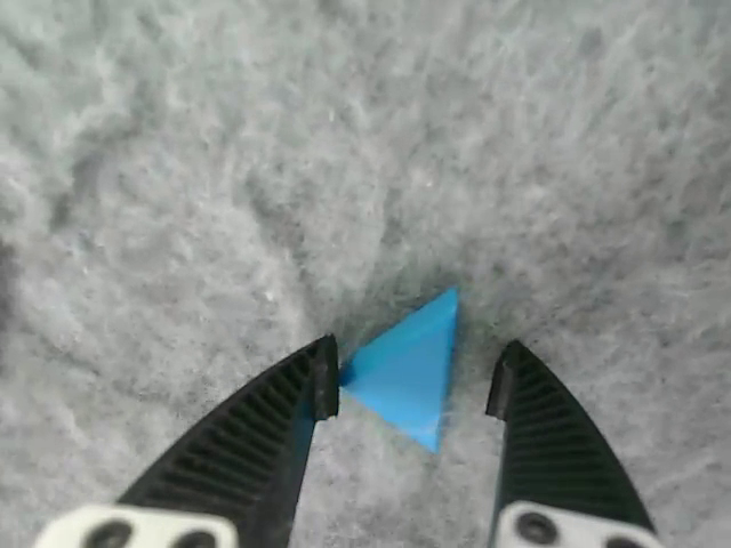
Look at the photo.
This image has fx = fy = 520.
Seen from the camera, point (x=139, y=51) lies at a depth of 9.6 centimetres.
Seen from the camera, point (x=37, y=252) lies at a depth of 12.2 centimetres.
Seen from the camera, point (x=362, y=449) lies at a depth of 14.6 centimetres.
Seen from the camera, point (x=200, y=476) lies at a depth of 8.6 centimetres.
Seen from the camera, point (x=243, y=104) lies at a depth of 10.0 centimetres.
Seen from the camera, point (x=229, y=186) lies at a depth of 11.0 centimetres.
